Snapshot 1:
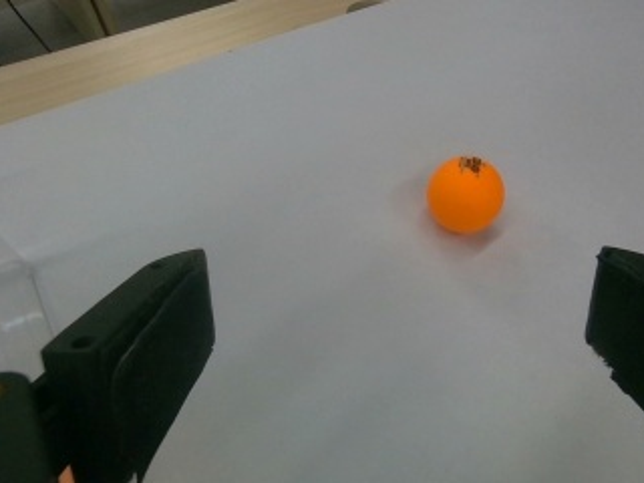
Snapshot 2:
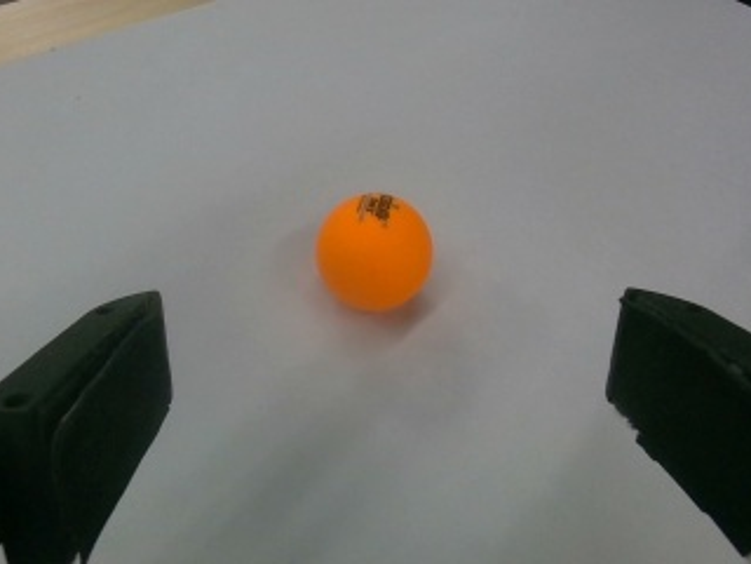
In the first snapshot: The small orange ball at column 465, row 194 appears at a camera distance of 213 millimeters.
